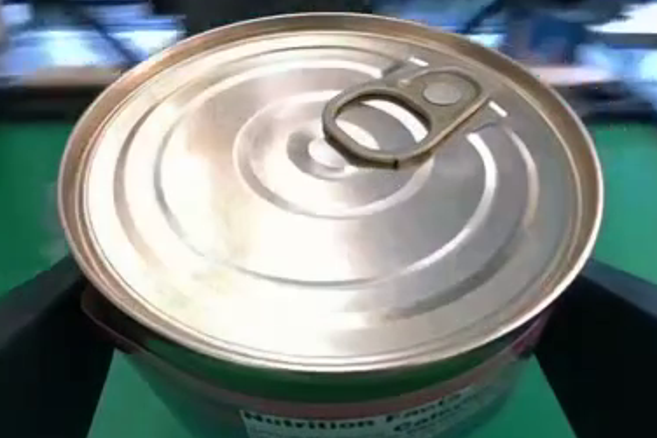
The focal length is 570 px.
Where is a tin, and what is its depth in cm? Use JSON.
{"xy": [332, 201], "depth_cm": 8.8}
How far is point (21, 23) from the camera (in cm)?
61.9
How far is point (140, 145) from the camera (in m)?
0.097
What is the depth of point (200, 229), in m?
0.086
